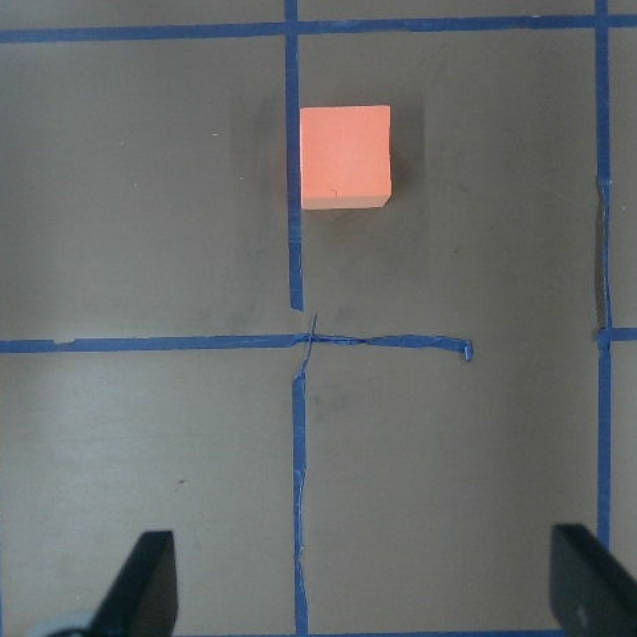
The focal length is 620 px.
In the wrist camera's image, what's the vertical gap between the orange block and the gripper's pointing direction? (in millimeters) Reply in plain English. Shift 142 mm up to line up.
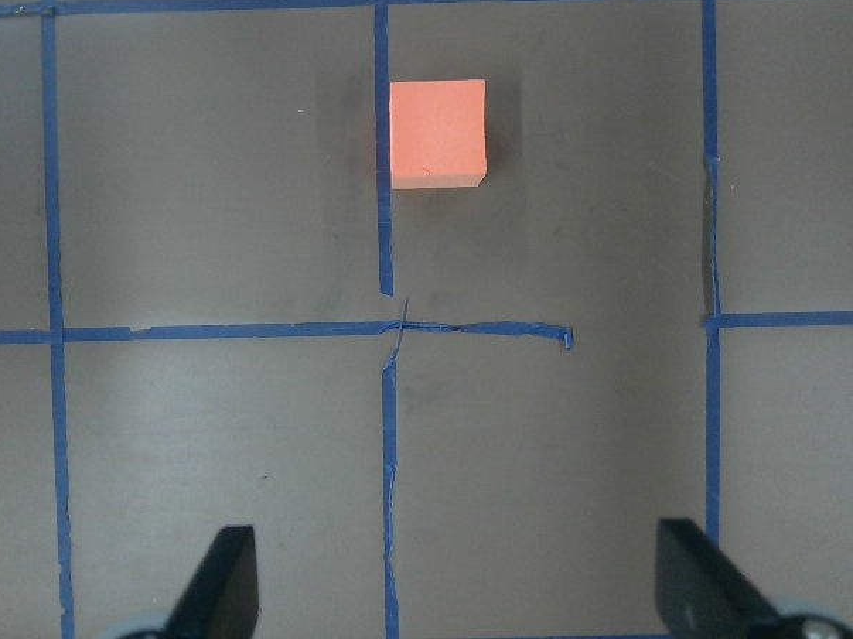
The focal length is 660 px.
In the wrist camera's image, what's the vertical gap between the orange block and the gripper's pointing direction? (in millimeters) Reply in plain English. Shift 139 mm up to line up.
